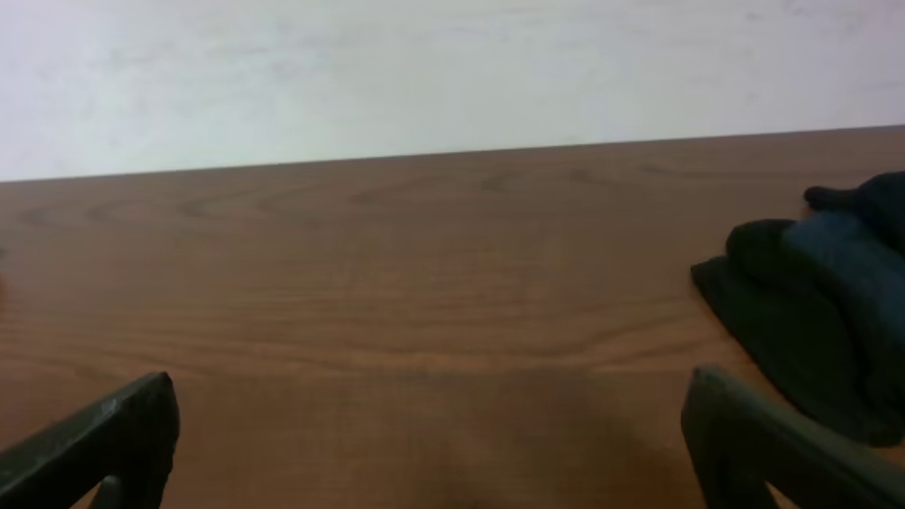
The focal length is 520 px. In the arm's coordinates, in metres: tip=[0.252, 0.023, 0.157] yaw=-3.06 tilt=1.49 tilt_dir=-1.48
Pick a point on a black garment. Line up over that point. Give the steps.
Black garment: at (767, 297)
Where the gripper would land: below the image
Error right in the image ≈ 0.203 m
Error up in the image ≈ 0.203 m
Image right, in the arm's axes = (cos(yaw), sin(yaw)) = (cos(-3.06), sin(-3.06)) = (-0.997, -0.082)
Image up, in the arm's axes = (-sin(yaw), cos(yaw)) = (0.082, -0.997)
Move = error right * image right + error up * image up = 0.203 * (-0.997, -0.082) + 0.203 * (0.082, -0.997) = (-0.186, -0.219) m
New position = tip + move = (0.252, 0.023) + (-0.186, -0.219) = (0.066, -0.196) m
Length of the move = sqrt((-0.186)^2 + (-0.219)^2) = 0.287 m
Lined up before the move (within 0.02 m)? 0.287 >= 0.02, so no
